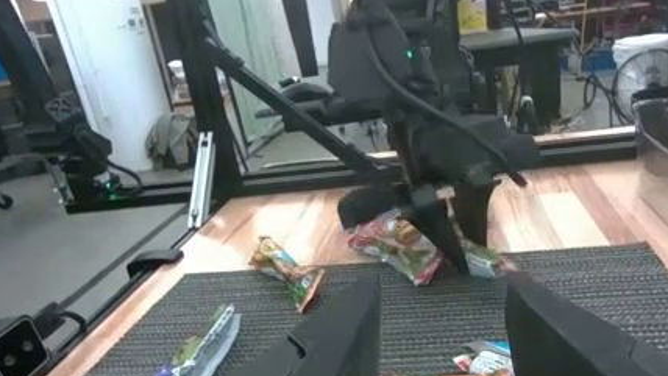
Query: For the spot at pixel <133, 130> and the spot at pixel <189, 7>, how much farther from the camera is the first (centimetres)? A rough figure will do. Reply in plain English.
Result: Looks like 405 centimeters.
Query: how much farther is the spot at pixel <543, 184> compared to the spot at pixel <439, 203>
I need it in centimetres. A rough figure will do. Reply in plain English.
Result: My estimate is 23 centimeters.
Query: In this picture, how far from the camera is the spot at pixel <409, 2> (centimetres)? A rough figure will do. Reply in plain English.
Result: Around 43 centimeters.
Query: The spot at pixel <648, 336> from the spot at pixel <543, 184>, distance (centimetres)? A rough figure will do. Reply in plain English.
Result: roughly 34 centimeters
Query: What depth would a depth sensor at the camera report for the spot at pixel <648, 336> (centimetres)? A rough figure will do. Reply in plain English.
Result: 34 centimeters or so.
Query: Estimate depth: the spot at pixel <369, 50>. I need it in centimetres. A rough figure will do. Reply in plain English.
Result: Roughly 37 centimeters.
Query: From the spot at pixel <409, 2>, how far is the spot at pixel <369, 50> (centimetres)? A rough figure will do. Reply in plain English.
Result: Close to 9 centimeters.
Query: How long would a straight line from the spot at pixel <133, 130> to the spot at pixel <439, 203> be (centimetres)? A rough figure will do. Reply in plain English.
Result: I get 479 centimeters.
